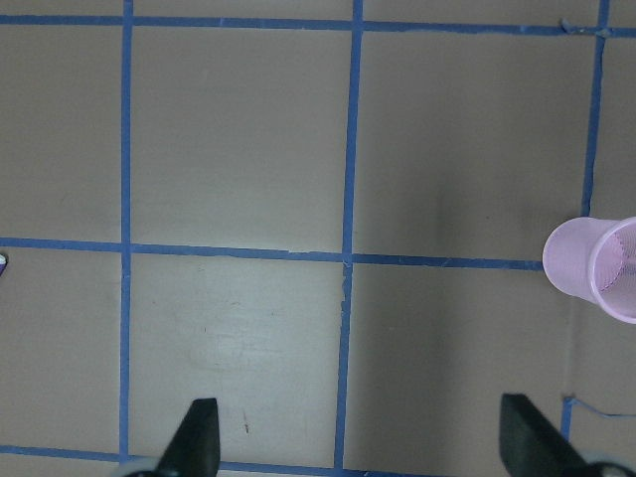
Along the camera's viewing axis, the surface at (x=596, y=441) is 19.3 inches out.
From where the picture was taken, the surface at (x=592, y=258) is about 14.9 inches away.
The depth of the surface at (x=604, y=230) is 15.0 inches.
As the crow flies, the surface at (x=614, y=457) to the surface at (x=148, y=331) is 20.5 inches.
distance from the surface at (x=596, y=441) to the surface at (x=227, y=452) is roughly 15.7 inches
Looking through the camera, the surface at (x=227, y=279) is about 19.5 inches away.
